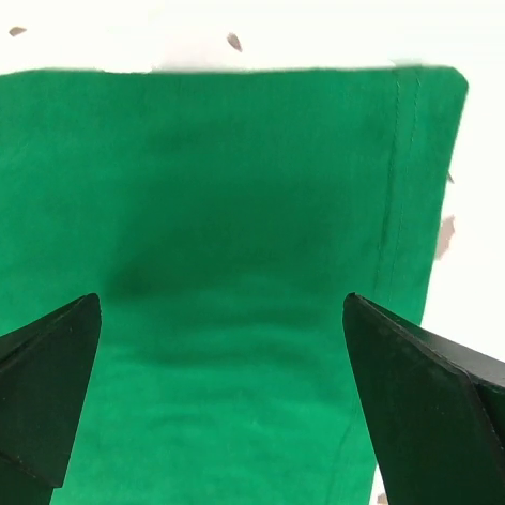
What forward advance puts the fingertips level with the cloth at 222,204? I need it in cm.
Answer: Around 2.6 centimeters
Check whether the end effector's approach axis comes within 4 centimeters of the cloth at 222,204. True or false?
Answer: True
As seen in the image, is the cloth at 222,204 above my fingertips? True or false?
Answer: True
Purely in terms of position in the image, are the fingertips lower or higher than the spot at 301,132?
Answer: Lower
